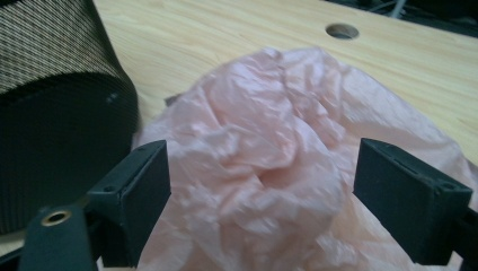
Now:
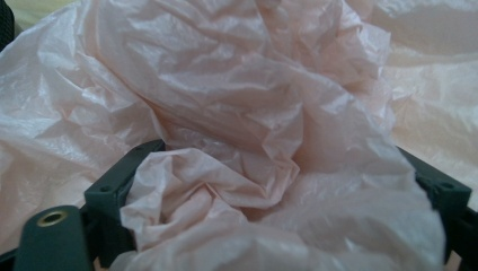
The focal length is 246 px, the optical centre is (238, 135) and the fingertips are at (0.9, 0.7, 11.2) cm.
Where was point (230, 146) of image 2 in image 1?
[265, 185]
